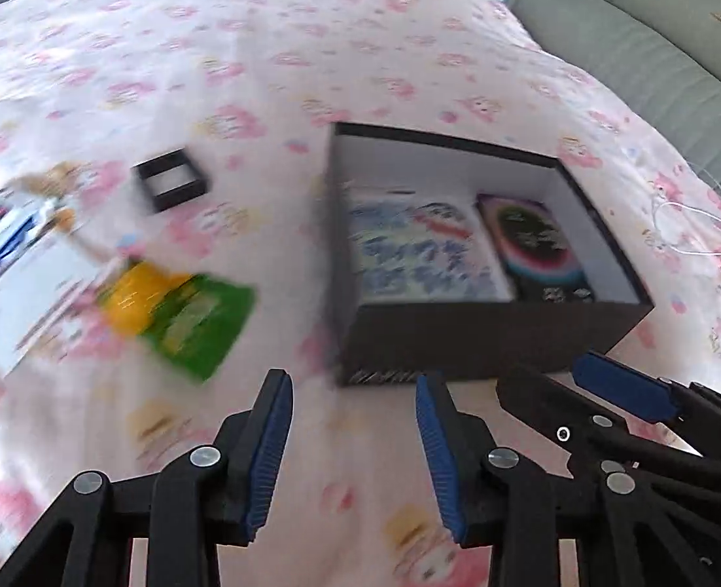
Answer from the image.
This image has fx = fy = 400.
depth order the pink cartoon-print cover at pixel (235, 69) vs the small black tray at pixel (171, 177) - farther: The pink cartoon-print cover.
camera-nearest of the spot at (648, 27) and the spot at (499, 204): The spot at (499, 204).
lens-to-spot at (86, 163) distance: 38.4 cm.
